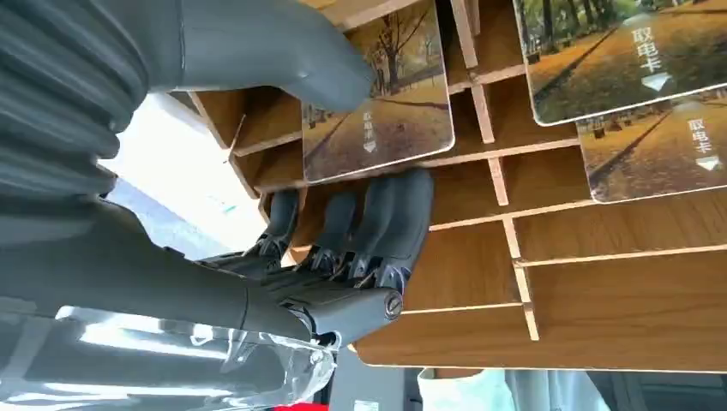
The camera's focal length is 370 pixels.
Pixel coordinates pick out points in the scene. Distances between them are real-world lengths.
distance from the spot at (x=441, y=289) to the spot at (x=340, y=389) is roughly 0.984 m
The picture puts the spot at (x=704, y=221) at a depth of 0.127 m.
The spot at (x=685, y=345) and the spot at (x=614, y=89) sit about 0.126 m from each other.
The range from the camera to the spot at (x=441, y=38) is 0.117 m.
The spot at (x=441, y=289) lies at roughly 0.182 m from the camera.
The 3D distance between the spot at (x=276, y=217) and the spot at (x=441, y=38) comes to 0.096 m.
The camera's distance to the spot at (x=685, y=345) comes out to 0.151 m.
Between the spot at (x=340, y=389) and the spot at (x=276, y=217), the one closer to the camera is the spot at (x=276, y=217).
